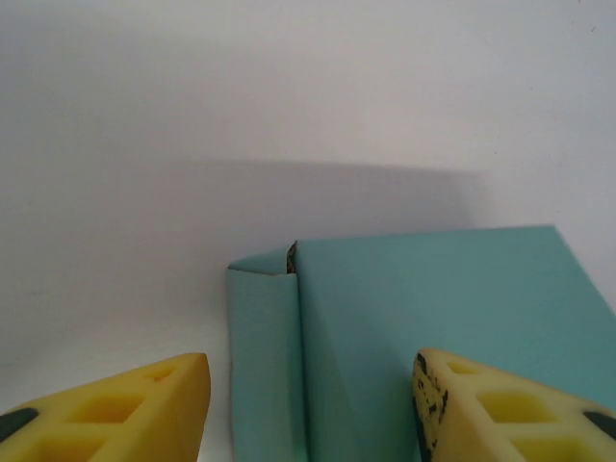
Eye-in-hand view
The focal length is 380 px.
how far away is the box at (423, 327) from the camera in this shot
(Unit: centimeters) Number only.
11.0
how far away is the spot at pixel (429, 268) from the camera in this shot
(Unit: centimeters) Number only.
12.6
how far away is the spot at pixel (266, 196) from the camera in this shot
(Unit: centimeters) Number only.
13.6
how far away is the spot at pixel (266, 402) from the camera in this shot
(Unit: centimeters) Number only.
10.8
